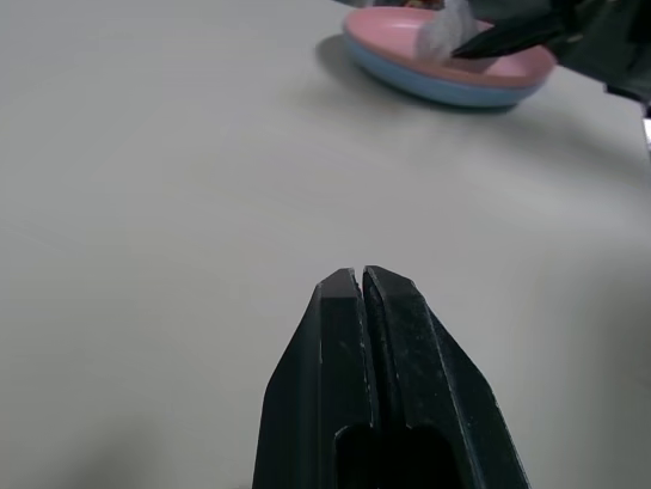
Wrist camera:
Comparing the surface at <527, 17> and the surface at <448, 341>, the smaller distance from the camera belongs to the surface at <448, 341>.
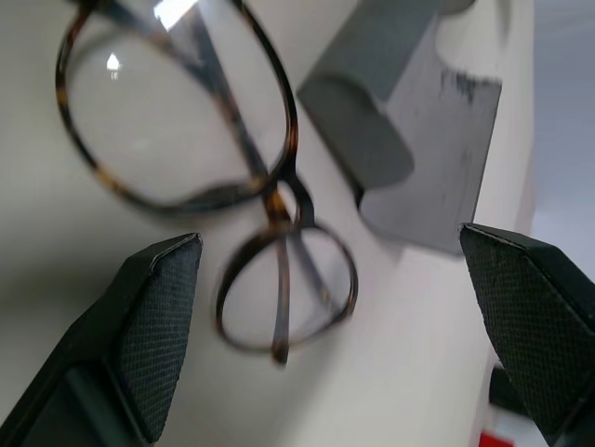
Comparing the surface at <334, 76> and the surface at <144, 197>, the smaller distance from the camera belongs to the surface at <144, 197>.
